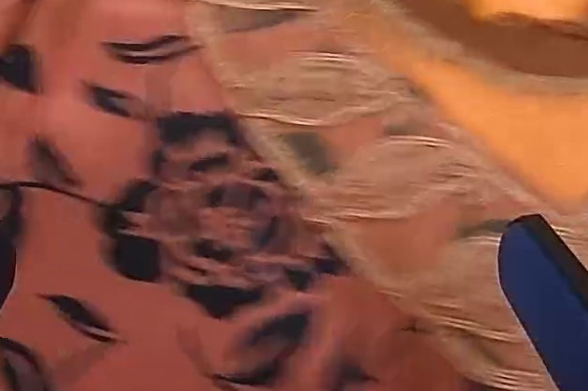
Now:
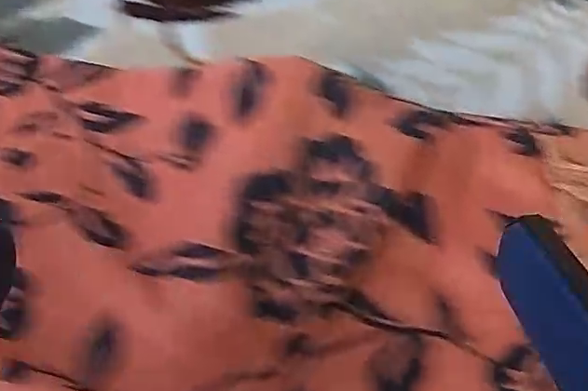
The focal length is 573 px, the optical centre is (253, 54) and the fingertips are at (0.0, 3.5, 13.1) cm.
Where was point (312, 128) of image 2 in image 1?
out of view
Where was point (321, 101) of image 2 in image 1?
out of view
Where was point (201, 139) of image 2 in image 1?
out of view
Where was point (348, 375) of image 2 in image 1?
out of view
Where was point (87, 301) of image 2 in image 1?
out of view
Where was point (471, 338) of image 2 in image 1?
[78, 182]
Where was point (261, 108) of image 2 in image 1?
out of view
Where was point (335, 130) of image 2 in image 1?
out of view
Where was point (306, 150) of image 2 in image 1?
out of view
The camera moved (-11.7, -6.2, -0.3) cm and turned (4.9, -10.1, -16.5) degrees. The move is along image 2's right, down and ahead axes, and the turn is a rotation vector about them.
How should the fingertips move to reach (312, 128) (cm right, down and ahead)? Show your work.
In image 1: out of view, so can't triangulate
Depth ≈ 22.7 cm
Right of the camera = (x - centre x) · depth / focal length = (312 - 253) · 22.7 / 573 = 2.3 cm
Down from the camera = (y - centre y) · depth / focal length = (128 - 54) · 22.7 / 573 = 2.9 cm
From the fingertips = (right, down, depth) - fingertips = (2.3, 2.9, 22.7) - (0.0, 3.5, 13.1) = (2.3, -0.6, 9.6) cm
Would the fingertips close on that exact spot? no
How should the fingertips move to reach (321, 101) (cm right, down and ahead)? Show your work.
In image 1: out of view, so can't triangulate
Depth ≈ 23.4 cm
Right of the camera = (x - centre x) · depth / focal length = (321 - 253) · 23.4 / 573 = 2.8 cm
Down from the camera = (y - centre y) · depth / focal length = (101 - 54) · 23.4 / 573 = 1.9 cm
From the fingertips = (right, down, depth) - fingertips = (2.8, 1.9, 23.4) - (0.0, 3.5, 13.1) = (2.8, -1.6, 10.3) cm
Would the fingertips close on that exact spot? no
